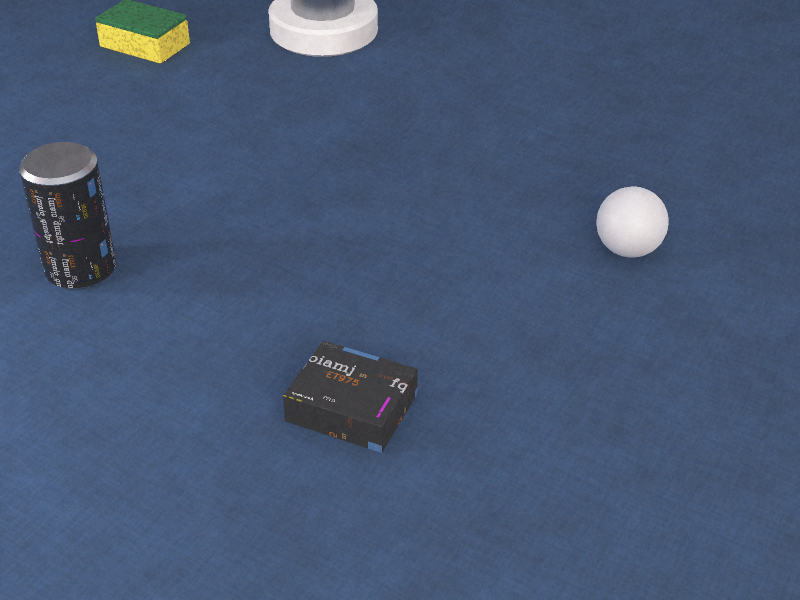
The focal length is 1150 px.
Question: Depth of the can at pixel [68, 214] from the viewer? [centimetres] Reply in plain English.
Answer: Its depth is about 100.0 centimeters.

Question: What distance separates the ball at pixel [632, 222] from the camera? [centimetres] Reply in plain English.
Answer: I'd estimate 105.5 centimeters.

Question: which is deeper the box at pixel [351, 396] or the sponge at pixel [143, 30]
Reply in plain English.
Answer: My answer is the sponge.

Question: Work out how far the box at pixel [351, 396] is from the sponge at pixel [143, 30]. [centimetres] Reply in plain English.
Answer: Approximately 66.0 centimeters.

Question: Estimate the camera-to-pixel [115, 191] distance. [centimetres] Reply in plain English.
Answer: I'd estimate 117.8 centimeters.

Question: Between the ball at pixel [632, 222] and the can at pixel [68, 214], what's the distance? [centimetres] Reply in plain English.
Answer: I get 50.3 centimeters.

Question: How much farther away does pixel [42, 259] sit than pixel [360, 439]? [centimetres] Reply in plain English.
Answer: Around 14.1 centimeters deeper.

